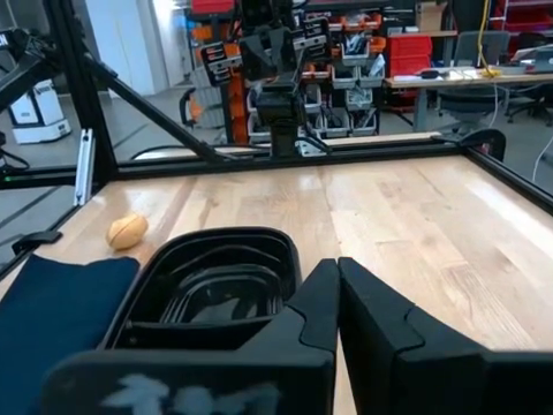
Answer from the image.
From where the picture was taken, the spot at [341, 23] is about 1933 millimeters away.
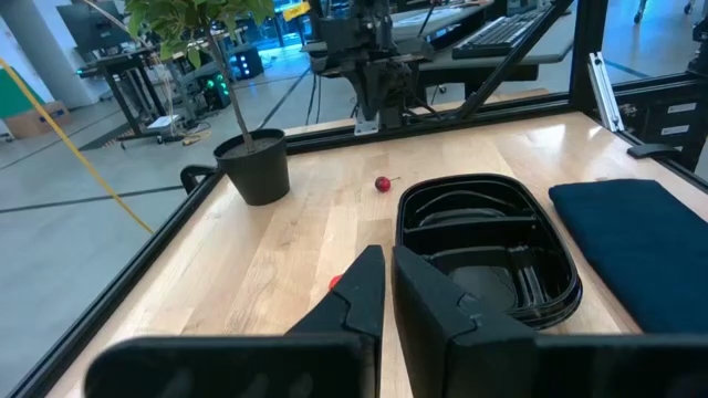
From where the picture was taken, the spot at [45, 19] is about 4928 millimeters away.
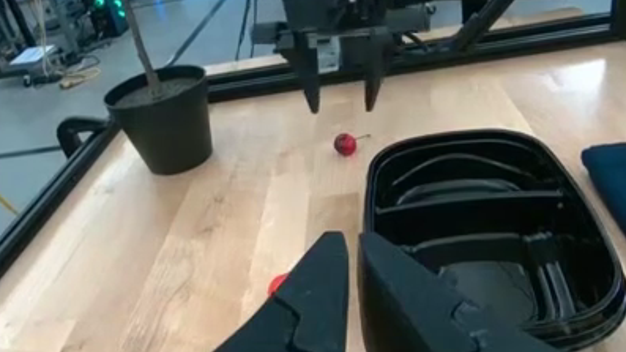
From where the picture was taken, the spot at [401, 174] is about 463 millimeters away.
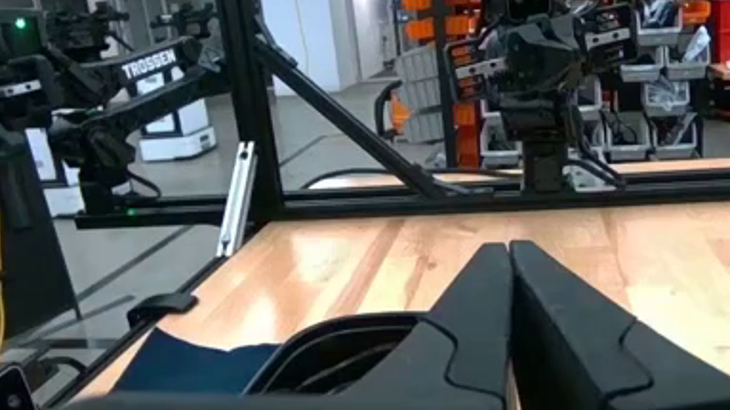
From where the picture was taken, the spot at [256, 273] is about 651 millimeters away.
